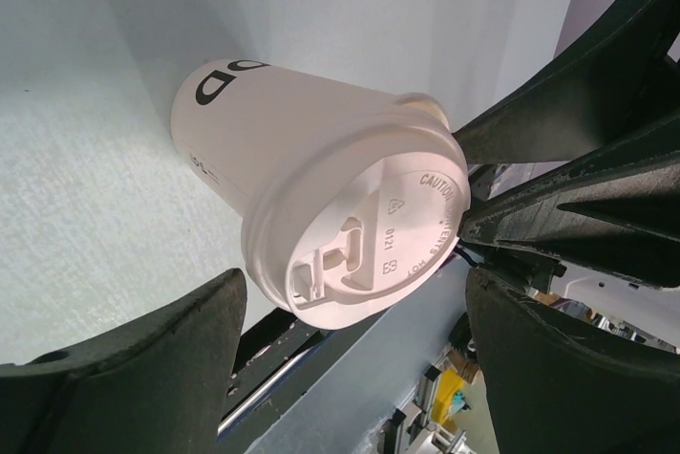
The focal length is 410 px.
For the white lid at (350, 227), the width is 3.2 inches.
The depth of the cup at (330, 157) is 4.7 inches.
